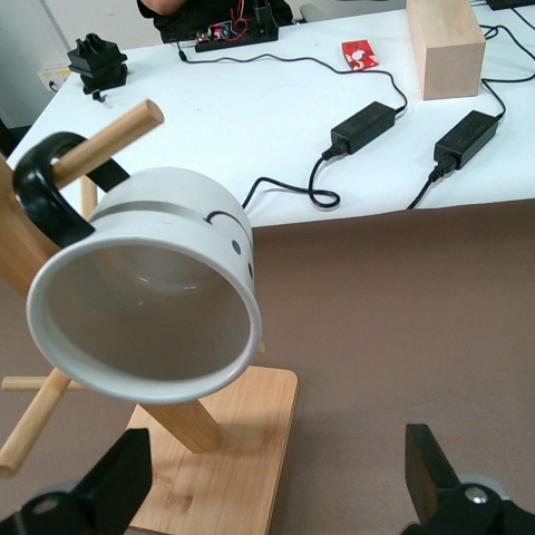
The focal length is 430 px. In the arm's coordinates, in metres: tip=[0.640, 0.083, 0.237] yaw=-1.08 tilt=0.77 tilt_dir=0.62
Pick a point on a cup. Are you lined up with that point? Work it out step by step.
Cup: pixel (154, 301)
Where the gripper would land if lowered vertically: (336, 531)
Offset right in the picture ≈ -0.073 m
Offset up in the picture ≈ 0.080 m
Picture right, in the arm's axes = (cos(yaw), sin(yaw)) = (cos(-1.08), sin(-1.08)) = (0.471, -0.882)
Picture up, in the arm's axes = (-sin(yaw), cos(yaw)) = (0.882, 0.471)
Move = offset right · picture right + offset up · picture up = -0.073 · (0.471, -0.882) + 0.080 · (0.882, 0.471) = (0.036, 0.102) m
Goal = tip + move = (0.640, 0.083) + (0.036, 0.102) = (0.676, 0.185) m
Distance to move = √(0.036² + 0.102²) = 0.108 m
Lined up (within 0.02 m)? 0.108 ≥ 0.02, so no
